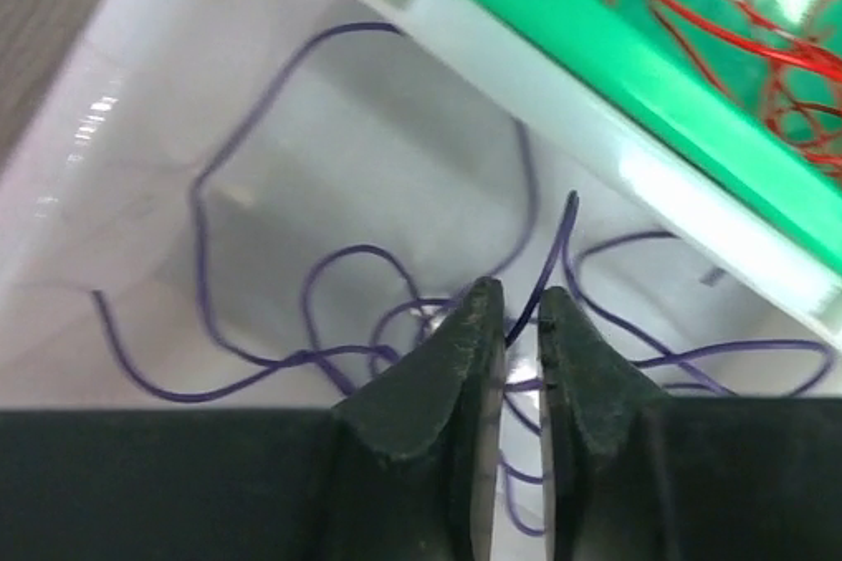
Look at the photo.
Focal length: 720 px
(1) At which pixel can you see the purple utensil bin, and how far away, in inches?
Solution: purple utensil bin not visible
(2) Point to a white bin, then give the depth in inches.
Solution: [45, 204], 4.6 inches
